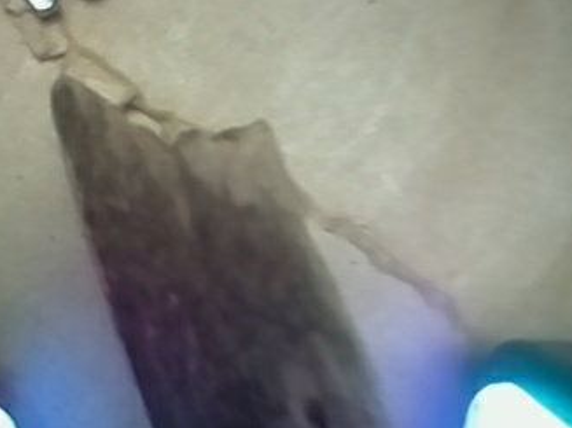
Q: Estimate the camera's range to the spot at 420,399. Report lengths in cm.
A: 6.5
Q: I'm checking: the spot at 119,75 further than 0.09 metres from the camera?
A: Nope
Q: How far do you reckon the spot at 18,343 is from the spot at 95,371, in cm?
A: 0.9
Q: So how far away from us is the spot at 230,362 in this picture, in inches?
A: 2.3
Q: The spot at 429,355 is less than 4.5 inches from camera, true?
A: Yep
